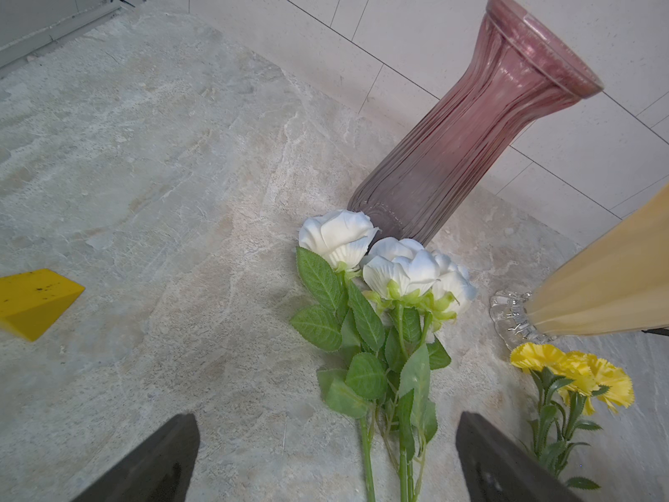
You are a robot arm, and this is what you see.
### Can you tell me which is farther away, pixel (601, 384) or pixel (367, 58)?
Pixel (367, 58), by depth.

### Would you say pixel (160, 448) lies more than 0.05 m from where the camera is? Yes or no?
yes

### distance camera pixel (391, 157)
That's 0.279 m.

### Need the farther of pixel (642, 29) and pixel (376, 352) from the camera.
Probably pixel (642, 29).

### Say whether pixel (571, 385) is located less than 0.16 m from the camera that shot this. Yes or no?
no

### How far would I have to move to get from pixel (642, 29) to pixel (391, 157) in a straight line?
Straight line: 0.422 m.

